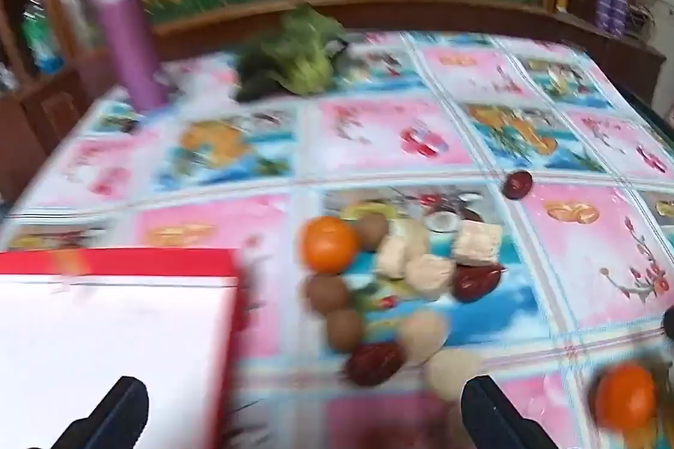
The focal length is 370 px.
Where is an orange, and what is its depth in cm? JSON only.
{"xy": [329, 244], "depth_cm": 19.6}
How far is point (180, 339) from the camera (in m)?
0.190
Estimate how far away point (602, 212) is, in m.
0.217
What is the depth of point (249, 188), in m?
0.271
